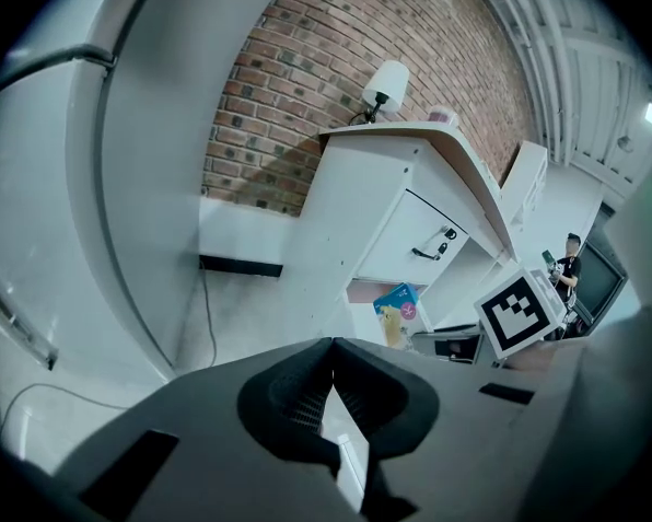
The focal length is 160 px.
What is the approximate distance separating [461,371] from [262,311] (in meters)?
0.804

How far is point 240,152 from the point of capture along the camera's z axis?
0.562m

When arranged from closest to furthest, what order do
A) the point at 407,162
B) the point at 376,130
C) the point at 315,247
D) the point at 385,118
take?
the point at 407,162 < the point at 376,130 < the point at 315,247 < the point at 385,118

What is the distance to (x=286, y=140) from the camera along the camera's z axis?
0.590 m

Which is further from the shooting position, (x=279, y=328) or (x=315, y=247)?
(x=279, y=328)

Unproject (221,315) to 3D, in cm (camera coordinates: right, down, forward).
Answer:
(-45.0, 23.6, 63.2)

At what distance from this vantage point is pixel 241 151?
1.842 ft

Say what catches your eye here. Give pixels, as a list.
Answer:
- brick wall (299, 79)
- lamp (389, 83)

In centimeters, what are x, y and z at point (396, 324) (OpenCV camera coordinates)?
(12.4, 11.3, 26.9)

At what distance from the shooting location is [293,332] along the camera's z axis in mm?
591

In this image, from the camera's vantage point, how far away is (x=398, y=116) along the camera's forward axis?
627 mm

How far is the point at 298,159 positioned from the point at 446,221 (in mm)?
634

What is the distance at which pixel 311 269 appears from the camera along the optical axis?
0.519 metres

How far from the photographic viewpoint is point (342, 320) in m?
0.357

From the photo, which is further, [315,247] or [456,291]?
[456,291]

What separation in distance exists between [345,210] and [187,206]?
512mm

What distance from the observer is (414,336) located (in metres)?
0.233

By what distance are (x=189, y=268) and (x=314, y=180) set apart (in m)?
0.632
